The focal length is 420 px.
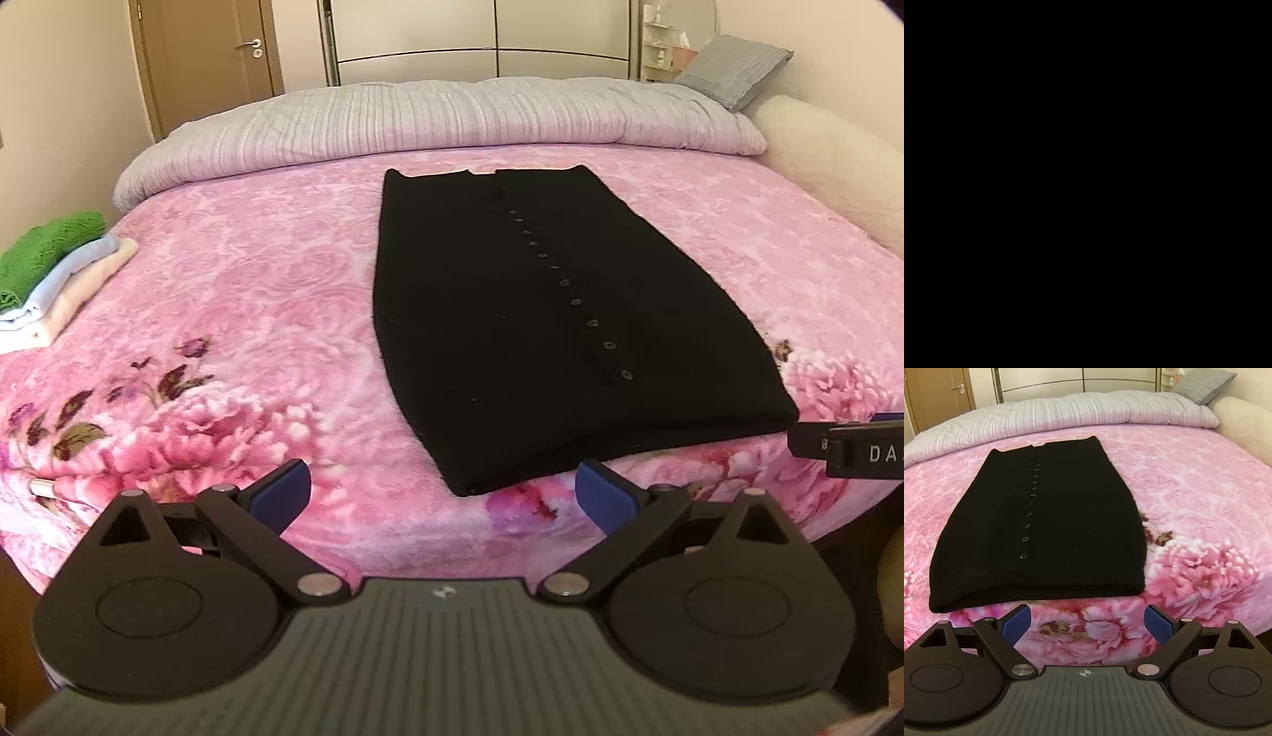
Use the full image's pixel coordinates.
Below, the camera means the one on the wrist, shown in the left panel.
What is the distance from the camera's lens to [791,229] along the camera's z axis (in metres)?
0.60

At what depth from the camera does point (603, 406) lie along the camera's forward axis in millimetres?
294

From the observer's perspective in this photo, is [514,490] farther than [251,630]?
Yes

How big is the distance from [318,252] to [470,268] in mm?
239

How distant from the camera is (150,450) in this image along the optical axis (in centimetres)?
29.7

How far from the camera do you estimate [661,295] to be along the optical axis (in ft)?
1.35

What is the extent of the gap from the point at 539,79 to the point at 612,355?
3.861 feet

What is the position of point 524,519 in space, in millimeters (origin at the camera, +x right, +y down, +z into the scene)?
(55, 107, 272)

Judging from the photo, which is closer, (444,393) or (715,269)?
(444,393)

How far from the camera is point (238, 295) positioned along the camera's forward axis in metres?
0.50

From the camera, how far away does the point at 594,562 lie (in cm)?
6.5

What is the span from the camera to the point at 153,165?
0.89 metres

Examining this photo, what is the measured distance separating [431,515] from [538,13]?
2451mm

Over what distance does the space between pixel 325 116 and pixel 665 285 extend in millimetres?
934

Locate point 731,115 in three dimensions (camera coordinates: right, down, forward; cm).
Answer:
(89.6, -76.6, 91.0)

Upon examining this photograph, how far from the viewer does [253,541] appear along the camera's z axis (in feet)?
0.23

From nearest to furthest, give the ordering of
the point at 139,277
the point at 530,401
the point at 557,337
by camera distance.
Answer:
the point at 530,401
the point at 557,337
the point at 139,277
